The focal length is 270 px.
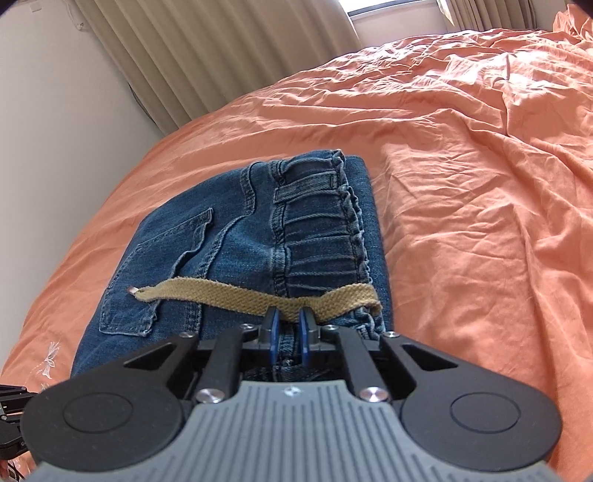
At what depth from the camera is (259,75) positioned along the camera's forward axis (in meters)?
1.349

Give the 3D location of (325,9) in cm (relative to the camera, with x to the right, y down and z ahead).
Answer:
(16.0, -121.0, 101.9)

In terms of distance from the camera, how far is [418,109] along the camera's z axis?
295 mm

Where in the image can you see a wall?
(48, 131)

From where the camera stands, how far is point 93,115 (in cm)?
120.4

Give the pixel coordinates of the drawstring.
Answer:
[259, 295]

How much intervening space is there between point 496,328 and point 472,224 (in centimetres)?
7.7

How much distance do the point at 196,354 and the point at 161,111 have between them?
1.975 metres

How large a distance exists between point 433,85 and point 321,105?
0.208 metres

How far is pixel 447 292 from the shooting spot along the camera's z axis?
13.9cm

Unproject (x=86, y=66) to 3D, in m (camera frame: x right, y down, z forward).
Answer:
(-1.319, -1.165, 1.111)

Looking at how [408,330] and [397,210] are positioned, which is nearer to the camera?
[408,330]

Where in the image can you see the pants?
[259,252]

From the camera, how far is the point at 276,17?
1086 mm

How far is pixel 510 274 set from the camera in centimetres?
12.3

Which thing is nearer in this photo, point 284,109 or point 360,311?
point 360,311

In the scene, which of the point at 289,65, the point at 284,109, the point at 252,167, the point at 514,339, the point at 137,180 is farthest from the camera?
the point at 289,65

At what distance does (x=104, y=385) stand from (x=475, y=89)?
0.428 m

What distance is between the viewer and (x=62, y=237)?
39.73 inches

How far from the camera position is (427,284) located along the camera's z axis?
0.150 m
